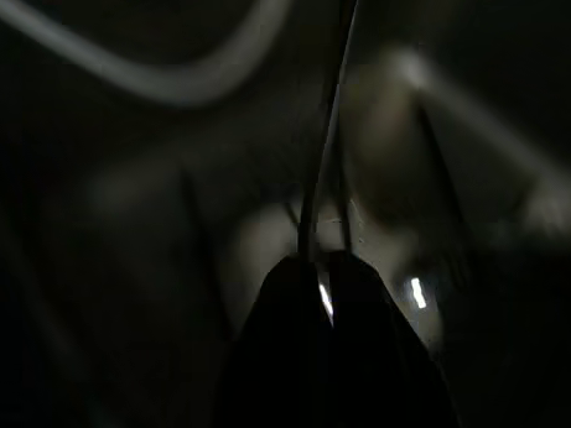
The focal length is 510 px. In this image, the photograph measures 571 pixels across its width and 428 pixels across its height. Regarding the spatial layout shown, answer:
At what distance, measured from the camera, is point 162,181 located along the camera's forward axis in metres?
0.438

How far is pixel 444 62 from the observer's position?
55.4 cm

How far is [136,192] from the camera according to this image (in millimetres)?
424

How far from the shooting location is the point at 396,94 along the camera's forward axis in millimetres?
565

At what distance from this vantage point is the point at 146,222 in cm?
42.1

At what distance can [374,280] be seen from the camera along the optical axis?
0.294ft
